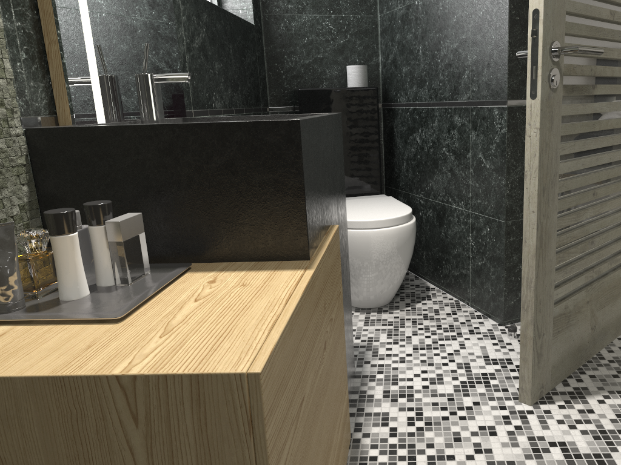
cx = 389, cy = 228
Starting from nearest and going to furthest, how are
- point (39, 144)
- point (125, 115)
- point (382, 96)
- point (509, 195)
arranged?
1. point (39, 144)
2. point (125, 115)
3. point (509, 195)
4. point (382, 96)

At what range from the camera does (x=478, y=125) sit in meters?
2.56

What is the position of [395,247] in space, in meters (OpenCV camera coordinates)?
(0.03, 0.09, 2.61)

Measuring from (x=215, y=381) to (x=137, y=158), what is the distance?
2.21ft

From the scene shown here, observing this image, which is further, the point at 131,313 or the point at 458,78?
the point at 458,78

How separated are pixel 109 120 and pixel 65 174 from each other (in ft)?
0.97

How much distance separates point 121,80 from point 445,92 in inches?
66.4

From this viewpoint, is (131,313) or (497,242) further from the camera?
(497,242)

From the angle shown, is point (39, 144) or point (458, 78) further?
point (458, 78)

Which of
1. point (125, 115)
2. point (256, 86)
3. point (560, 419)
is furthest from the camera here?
point (256, 86)

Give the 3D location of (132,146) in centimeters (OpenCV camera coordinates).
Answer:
(-57, -18, 118)

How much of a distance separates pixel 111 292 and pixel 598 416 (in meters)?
1.58

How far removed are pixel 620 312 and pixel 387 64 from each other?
2.02 meters

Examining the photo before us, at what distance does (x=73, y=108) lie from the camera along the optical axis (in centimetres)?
128

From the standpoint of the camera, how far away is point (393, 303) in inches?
115

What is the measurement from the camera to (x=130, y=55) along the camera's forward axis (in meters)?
1.56

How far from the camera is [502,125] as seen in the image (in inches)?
94.1

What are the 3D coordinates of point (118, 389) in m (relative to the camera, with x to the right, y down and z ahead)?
(-0.38, 0.22, 0.73)

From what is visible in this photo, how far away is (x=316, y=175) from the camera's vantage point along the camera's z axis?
4.47 feet

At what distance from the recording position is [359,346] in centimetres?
243

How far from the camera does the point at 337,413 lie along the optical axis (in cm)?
146

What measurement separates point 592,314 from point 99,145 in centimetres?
187

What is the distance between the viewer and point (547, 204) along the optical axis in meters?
1.79
